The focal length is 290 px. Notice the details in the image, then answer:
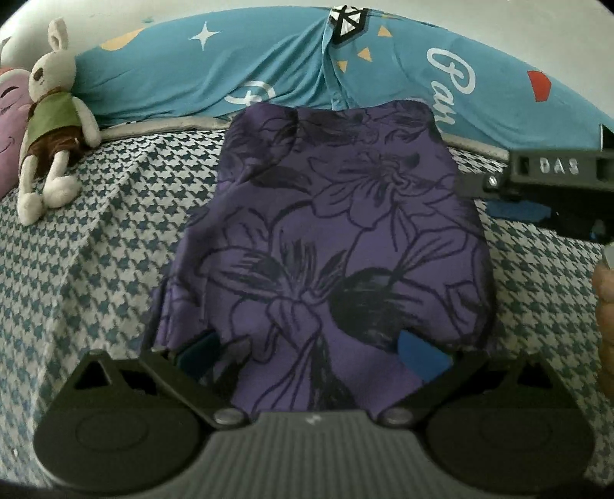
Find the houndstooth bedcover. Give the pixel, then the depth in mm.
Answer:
(96, 269), 208 mm

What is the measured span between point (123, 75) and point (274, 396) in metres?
0.525

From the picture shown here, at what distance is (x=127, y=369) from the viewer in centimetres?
7.4

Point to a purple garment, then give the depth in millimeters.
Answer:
(338, 230), 192 millimeters

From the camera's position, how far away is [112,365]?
0.072 meters

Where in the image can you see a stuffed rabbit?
(50, 127)

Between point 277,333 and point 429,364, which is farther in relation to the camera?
point 277,333

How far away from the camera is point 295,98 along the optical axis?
35.8 centimetres

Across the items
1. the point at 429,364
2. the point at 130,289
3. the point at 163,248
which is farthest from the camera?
the point at 163,248

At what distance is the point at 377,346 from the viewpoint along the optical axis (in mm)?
154

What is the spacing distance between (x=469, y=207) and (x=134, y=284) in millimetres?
276

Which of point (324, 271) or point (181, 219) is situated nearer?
point (324, 271)

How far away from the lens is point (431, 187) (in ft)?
0.692

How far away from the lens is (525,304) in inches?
8.11

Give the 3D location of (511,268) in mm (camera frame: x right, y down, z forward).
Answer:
(192, 5, 229)

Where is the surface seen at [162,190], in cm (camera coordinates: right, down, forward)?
(-16.3, -8.0, 27.1)

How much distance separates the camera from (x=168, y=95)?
0.351 metres

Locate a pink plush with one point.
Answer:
[10, 115]

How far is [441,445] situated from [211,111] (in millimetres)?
458

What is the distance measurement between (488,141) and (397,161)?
26.4 cm

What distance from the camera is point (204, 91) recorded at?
1.151 ft
